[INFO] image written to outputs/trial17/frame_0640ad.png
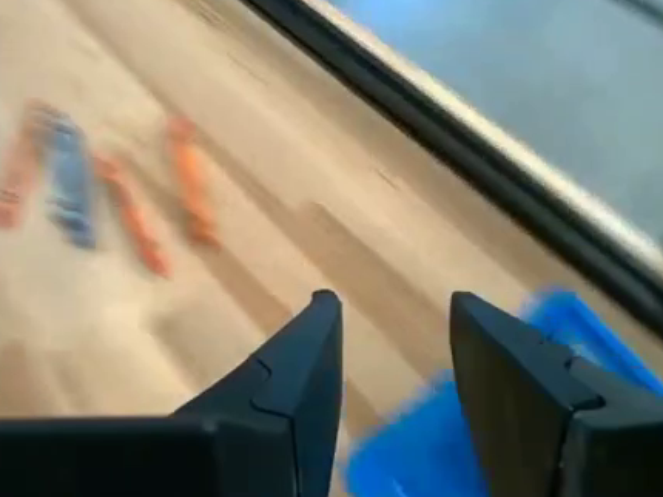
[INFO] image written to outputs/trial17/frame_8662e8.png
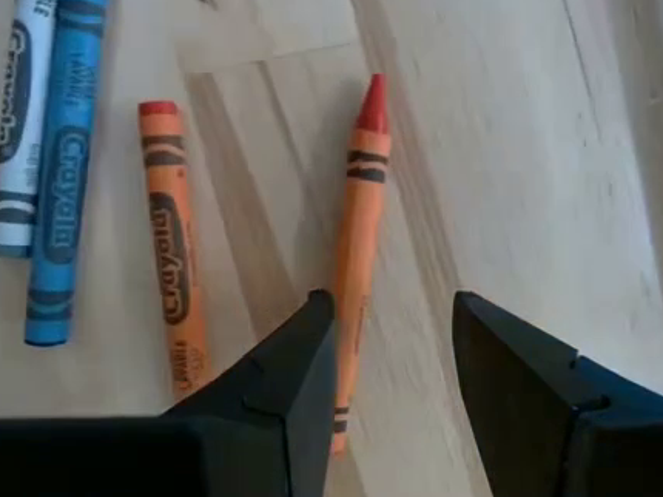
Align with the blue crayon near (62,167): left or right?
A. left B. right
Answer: A.
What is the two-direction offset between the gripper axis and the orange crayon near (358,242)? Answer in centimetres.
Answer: Left: 1.0 cm; up: 1.0 cm
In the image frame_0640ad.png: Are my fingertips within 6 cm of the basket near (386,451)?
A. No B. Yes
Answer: A.
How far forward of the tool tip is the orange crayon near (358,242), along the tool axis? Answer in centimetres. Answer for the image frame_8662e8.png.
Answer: 1.4 cm
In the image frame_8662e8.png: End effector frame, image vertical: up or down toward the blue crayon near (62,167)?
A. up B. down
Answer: A.
